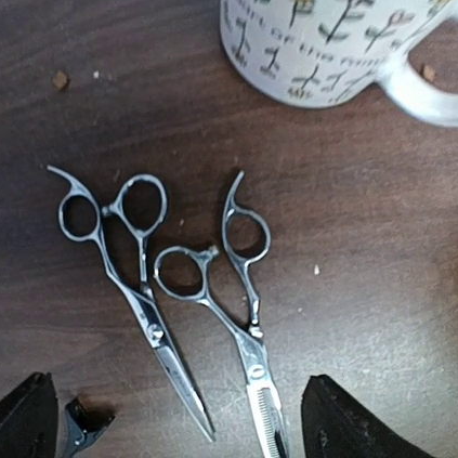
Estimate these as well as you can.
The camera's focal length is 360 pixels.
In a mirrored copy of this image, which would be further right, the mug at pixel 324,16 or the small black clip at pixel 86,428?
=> The small black clip
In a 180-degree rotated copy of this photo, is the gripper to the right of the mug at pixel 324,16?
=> Yes
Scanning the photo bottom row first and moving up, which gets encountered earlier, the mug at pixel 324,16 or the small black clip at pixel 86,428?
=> The small black clip
